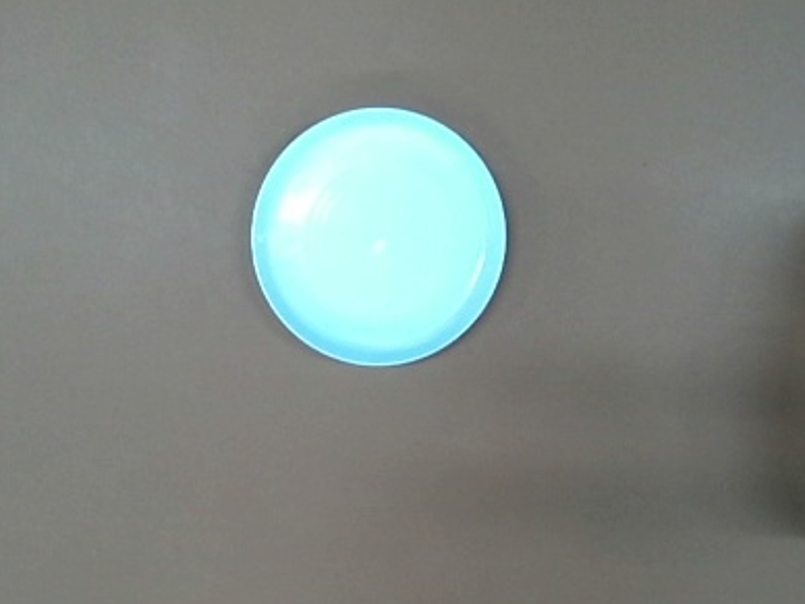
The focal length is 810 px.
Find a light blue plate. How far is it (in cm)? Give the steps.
Pixel: (376, 229)
Opposite edges: (378, 108), (378, 364)
Size in the image = 364 - 108 = 256 px
Actual size ~ 18.7 cm
Depth = focal length * actual size / size in the image = 810 * 18.7 / 256 = 59.2 cm
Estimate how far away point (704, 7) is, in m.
0.578
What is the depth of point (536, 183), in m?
0.600
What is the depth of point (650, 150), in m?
0.594
